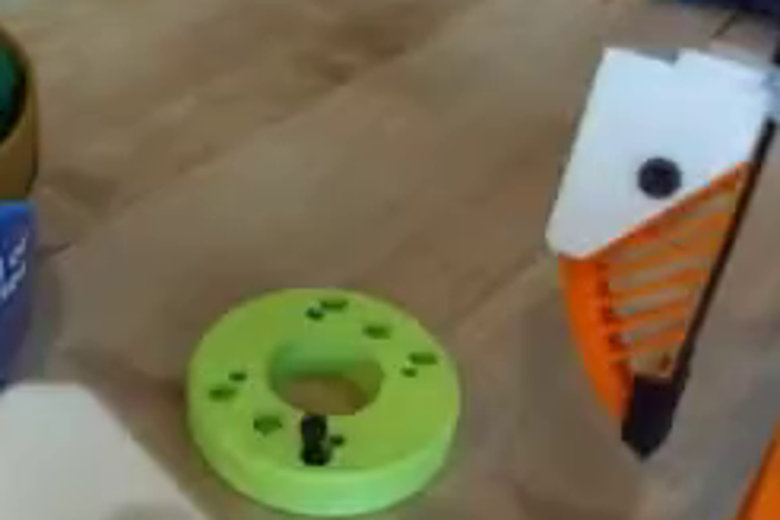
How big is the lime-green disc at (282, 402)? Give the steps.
Physical size: about 8.8 cm
Edges: (188, 402), (458, 402)
Apparent size = 458 - 188 = 270 px
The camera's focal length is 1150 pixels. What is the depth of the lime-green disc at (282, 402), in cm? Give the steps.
Depth = focal length * physical size / apparent size = 1150 * 8.8 / 270 = 37.5 cm
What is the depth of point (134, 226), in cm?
46.9
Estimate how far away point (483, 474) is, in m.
0.378
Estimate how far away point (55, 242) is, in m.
0.459
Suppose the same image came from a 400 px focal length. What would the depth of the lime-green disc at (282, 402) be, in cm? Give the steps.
Depth = focal length * physical size / apparent size = 400 * 8.8 / 270 = 13.0 cm
